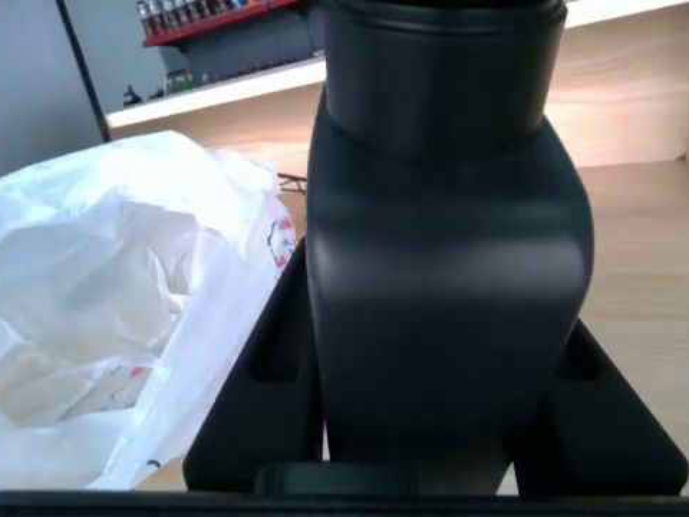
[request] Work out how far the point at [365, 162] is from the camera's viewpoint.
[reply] 62 mm.
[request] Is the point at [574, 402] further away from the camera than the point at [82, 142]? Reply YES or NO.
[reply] NO.
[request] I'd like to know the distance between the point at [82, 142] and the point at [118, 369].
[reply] 398 mm.
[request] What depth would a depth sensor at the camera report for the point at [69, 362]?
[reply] 409 mm.
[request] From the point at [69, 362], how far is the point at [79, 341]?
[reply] 20 mm.
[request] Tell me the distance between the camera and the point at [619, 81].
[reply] 433 mm.
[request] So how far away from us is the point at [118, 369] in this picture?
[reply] 386 mm.
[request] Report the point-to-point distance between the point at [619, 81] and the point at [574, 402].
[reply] 464 mm.
